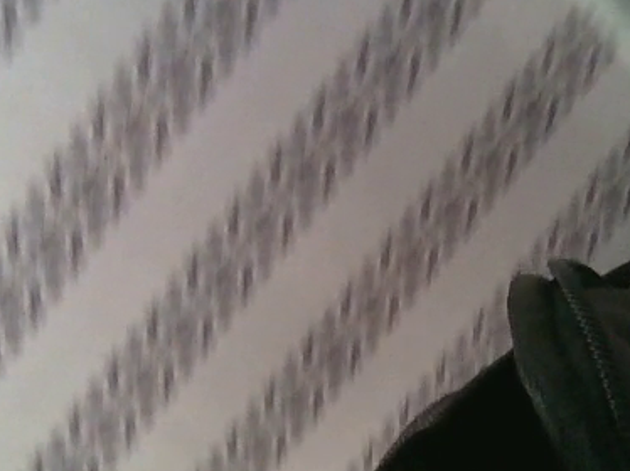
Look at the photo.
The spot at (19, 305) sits 0.567m from the camera.
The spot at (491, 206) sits 0.642m from the camera.
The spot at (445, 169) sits 0.623m from the camera.
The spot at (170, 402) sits 0.618m from the camera.
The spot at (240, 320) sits 0.614m from the camera.
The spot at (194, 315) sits 0.603m from the camera.
